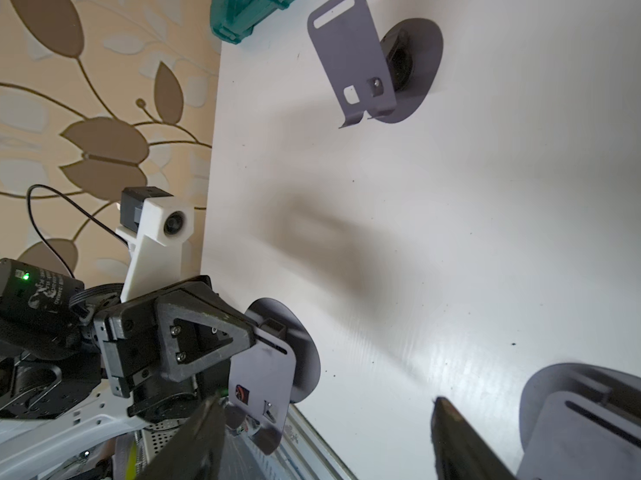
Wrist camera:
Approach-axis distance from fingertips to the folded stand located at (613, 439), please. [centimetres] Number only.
3.1
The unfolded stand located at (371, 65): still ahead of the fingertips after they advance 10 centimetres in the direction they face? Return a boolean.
True
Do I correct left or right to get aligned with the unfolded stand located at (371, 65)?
right
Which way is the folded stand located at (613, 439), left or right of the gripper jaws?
right
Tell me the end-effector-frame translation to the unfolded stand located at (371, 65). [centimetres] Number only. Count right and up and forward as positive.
(3.3, 10.8, 19.4)
